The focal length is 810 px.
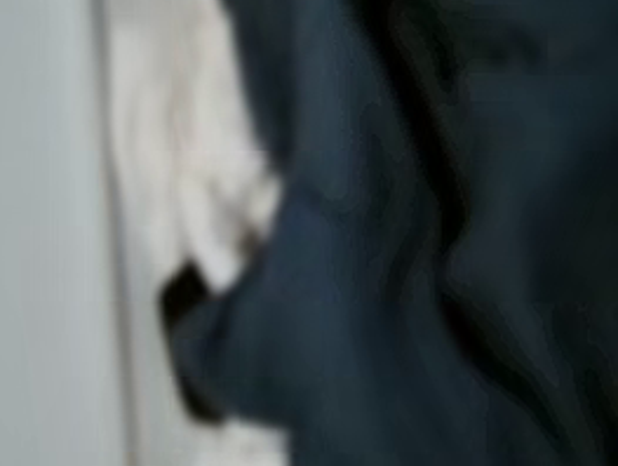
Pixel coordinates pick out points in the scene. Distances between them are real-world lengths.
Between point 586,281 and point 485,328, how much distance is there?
0.08 meters

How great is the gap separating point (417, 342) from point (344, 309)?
6.7cm

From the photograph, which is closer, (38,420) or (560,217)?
(560,217)

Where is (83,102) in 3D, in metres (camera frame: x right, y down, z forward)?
(-0.346, -0.200, 1.238)

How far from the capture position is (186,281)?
1286 millimetres

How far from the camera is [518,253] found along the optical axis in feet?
1.51

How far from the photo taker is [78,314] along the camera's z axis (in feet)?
4.36

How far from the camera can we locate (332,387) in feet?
2.08

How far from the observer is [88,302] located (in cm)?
133.0

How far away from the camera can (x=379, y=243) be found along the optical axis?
1.914 feet

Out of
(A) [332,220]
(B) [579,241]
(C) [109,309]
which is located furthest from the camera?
(C) [109,309]

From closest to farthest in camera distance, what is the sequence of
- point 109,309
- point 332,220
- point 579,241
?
1. point 579,241
2. point 332,220
3. point 109,309

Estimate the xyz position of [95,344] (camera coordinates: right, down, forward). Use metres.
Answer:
(-0.344, 0.178, 1.346)

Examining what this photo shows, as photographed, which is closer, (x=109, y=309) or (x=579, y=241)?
(x=579, y=241)

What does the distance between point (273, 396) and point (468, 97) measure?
0.49 metres

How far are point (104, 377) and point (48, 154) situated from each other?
1.239ft

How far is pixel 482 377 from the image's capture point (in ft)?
1.67

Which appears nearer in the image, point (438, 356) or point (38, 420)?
point (438, 356)

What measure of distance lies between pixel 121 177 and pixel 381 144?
2.797 ft

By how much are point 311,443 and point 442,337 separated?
24.9cm

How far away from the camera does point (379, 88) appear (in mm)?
574

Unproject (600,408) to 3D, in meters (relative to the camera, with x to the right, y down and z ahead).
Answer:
(0.158, 0.094, 0.458)

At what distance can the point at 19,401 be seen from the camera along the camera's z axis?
4.356 feet
